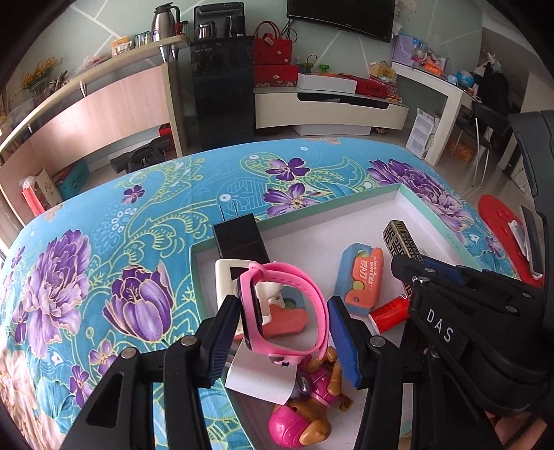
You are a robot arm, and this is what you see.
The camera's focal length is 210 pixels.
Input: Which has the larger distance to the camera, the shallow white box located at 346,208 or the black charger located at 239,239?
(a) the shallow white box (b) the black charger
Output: (a)
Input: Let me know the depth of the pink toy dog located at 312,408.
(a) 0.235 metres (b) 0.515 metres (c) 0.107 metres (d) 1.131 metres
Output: (c)
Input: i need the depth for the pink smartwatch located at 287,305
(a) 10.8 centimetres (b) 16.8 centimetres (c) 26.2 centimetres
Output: (b)
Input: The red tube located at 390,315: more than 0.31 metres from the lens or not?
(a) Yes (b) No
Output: (b)
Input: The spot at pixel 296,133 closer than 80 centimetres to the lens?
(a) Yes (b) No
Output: (b)
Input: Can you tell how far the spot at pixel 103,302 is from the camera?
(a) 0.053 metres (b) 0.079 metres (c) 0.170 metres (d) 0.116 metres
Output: (c)
